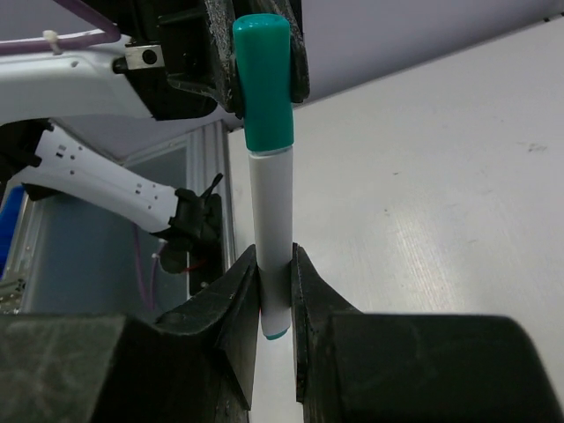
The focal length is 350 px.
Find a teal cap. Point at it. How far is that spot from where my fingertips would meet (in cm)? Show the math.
Where the fingertips would meet: at (276, 252), depth ≈ 14.9 cm
Teal cap: at (261, 35), depth ≈ 7.6 cm
Ahead = object depth − fingertip depth = 7.6 − 14.9 = -7.3 cm
Right of the fingertips ≈ -0.1 cm
Down from the fingertips ≈ -5.7 cm
Total distance = √(ahead² + right² + down²) = √((-7.3)² + (-0.1)² + (-5.7)²) = 9.3 cm
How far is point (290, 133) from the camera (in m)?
0.10
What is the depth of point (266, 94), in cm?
8.5
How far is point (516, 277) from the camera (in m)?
0.48
